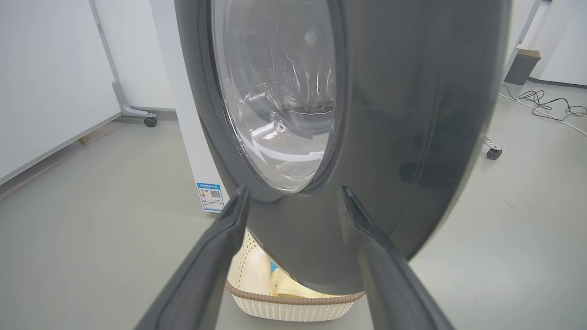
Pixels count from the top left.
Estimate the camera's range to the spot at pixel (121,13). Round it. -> Approximately 38 in.
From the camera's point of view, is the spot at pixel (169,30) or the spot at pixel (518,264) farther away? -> The spot at pixel (518,264).
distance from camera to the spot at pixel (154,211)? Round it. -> Approximately 27 in.
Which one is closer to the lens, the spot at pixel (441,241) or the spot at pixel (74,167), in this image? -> The spot at pixel (441,241).
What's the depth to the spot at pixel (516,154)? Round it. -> Approximately 41 in.
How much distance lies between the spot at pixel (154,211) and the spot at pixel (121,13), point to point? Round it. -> Approximately 36 in.
